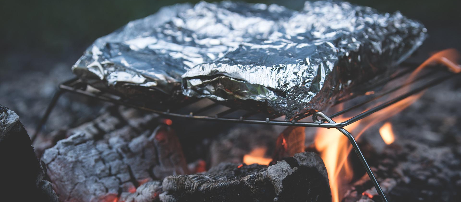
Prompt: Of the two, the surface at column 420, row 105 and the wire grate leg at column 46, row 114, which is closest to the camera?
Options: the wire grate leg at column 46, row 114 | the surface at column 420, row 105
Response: the wire grate leg at column 46, row 114

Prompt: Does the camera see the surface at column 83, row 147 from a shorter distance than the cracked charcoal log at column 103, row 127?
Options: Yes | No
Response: Yes

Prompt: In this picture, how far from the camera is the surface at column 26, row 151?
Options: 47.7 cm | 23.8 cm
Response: 23.8 cm

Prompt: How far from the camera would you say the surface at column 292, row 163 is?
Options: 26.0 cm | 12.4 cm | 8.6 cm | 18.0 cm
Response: 26.0 cm

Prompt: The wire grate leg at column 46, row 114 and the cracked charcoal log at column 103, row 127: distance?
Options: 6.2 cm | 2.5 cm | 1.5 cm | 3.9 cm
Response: 6.2 cm

